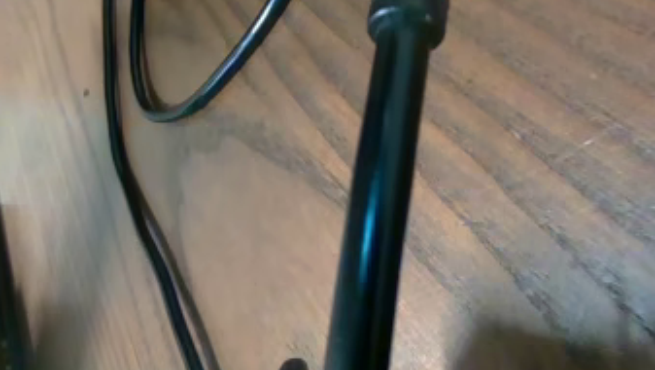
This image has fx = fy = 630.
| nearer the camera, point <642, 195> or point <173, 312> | Point <642, 195> |
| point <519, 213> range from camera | 0.100m |
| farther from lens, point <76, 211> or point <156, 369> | Point <76, 211> |
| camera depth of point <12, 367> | 0.315m |
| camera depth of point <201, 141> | 0.191m |
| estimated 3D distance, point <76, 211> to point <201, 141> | 0.119m |
